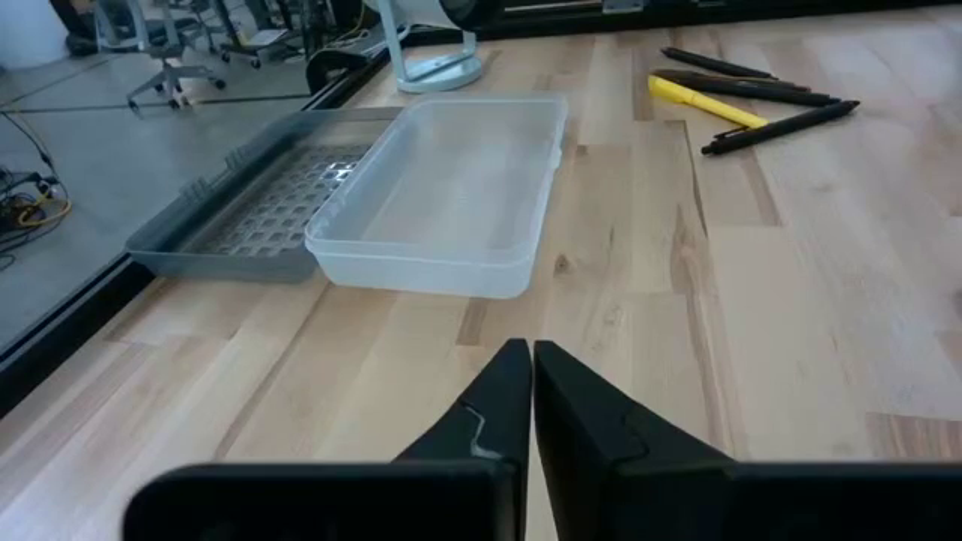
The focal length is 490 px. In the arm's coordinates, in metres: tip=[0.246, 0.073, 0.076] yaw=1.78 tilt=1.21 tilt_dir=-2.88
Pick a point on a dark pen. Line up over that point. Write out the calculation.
Dark pen: pixel (726, 143)
Where the gripper would land: (549, 509)
Error right in the image ≈ 0.124 m
Error up in the image ≈ 0.201 m
Image right, in the arm's axes = (cos(yaw), sin(yaw)) = (cos(1.78), sin(1.78)) = (-0.208, 0.978)
Image up, in the arm's axes = (-sin(yaw), cos(yaw)) = (-0.978, -0.208)
Move = error right × image right + error up × image up = 0.124 × (-0.208, 0.978) + 0.201 × (-0.978, -0.208) = (-0.222, 0.079) m
Target = tip + move = (0.246, 0.073) + (-0.222, 0.079) = (0.024, 0.152) m
Length of the move = √((-0.222)² + 0.079²) = 0.236 m
Already lined up (within 0.02 m)? 0.236 ≥ 0.02, so no
